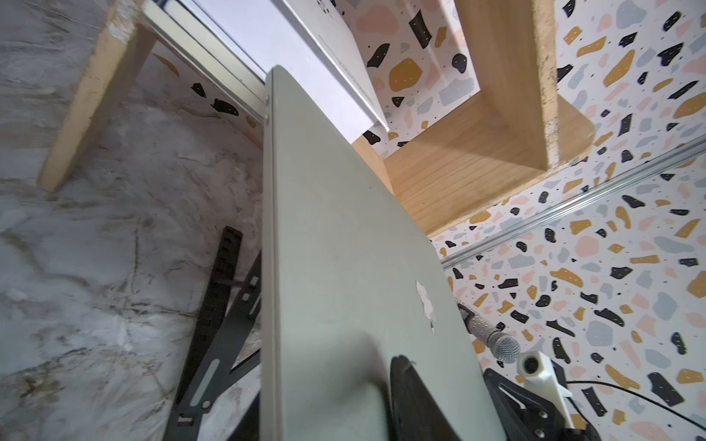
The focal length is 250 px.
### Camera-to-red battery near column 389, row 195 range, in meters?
not in view

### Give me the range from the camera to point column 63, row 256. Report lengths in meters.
0.230

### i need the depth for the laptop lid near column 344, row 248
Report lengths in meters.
0.110

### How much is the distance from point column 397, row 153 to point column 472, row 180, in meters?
0.167

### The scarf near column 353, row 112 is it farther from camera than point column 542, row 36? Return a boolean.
not in the image

